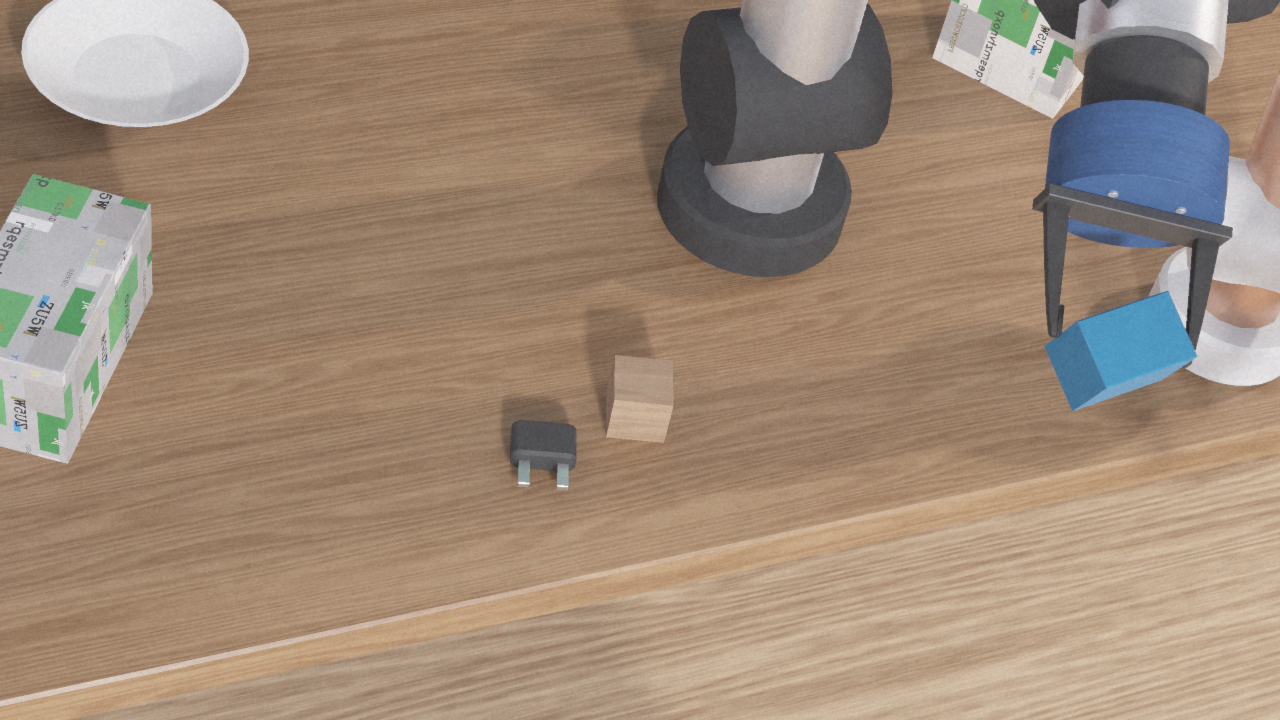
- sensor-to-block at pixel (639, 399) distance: 4 feet
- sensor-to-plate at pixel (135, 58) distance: 5 feet
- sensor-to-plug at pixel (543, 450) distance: 4 feet
